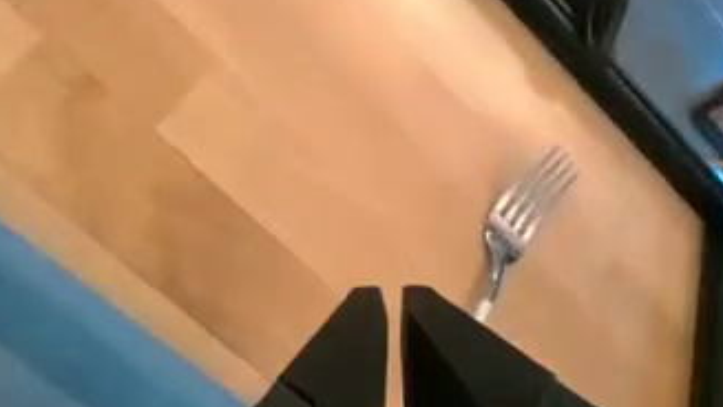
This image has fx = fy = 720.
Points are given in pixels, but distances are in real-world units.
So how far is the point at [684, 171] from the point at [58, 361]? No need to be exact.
About 42 cm.

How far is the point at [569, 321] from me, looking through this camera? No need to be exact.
About 37 cm.

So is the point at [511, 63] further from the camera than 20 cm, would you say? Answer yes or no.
Yes.

